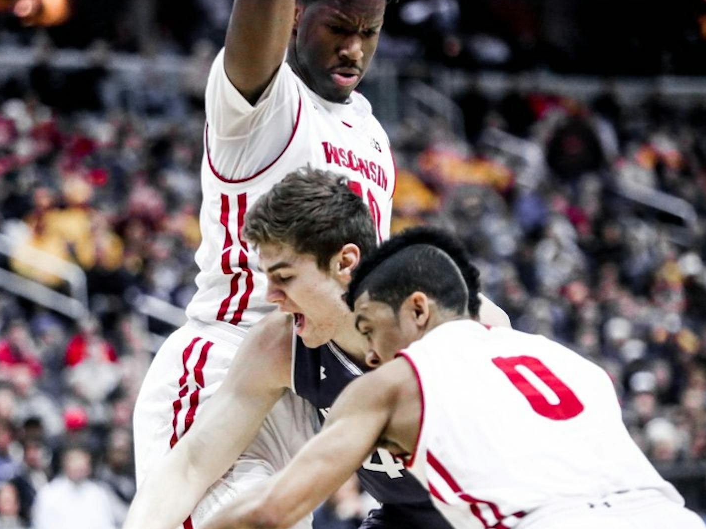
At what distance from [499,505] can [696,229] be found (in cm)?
1549

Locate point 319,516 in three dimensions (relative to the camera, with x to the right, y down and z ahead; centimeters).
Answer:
(-25, 190, 1020)

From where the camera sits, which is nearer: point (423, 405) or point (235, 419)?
point (423, 405)

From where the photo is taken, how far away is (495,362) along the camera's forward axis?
3.34m

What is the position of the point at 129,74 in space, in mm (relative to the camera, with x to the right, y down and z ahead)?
(-2854, -2434, 17176)

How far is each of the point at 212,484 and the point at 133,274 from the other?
9.05 metres

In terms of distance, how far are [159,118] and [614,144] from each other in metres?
6.73

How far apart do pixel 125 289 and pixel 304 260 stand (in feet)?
30.3

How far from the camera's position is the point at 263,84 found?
4.02 metres

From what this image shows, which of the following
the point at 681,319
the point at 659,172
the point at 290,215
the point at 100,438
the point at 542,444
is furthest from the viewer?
the point at 659,172

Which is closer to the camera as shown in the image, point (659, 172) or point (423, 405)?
point (423, 405)

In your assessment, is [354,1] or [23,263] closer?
[354,1]

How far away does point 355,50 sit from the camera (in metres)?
4.37

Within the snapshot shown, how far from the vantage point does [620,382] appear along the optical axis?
46.4ft

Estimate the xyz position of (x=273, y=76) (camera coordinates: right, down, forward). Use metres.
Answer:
(-0.24, -0.56, 4.03)

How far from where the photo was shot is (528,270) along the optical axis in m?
15.6

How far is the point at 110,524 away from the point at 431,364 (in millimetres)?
7108

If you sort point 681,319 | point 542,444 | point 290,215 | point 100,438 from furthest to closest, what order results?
1. point 681,319
2. point 100,438
3. point 290,215
4. point 542,444

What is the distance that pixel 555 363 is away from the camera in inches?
135

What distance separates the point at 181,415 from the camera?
4418mm

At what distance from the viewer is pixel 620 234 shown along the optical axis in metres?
17.2

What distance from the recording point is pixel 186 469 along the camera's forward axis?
4.22m

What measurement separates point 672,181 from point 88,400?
1024cm
